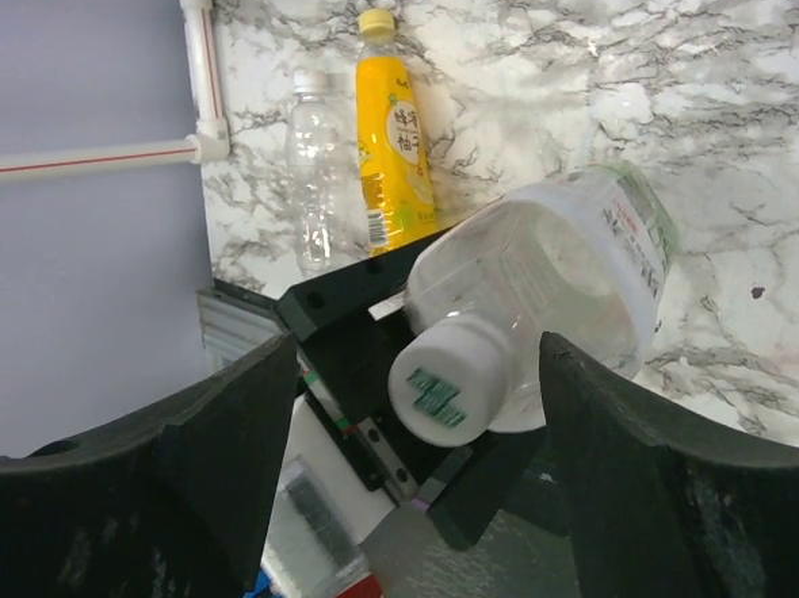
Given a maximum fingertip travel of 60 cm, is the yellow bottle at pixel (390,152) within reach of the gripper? yes
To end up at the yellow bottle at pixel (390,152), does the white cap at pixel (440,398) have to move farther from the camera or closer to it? farther
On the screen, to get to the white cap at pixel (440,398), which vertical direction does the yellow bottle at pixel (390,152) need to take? down
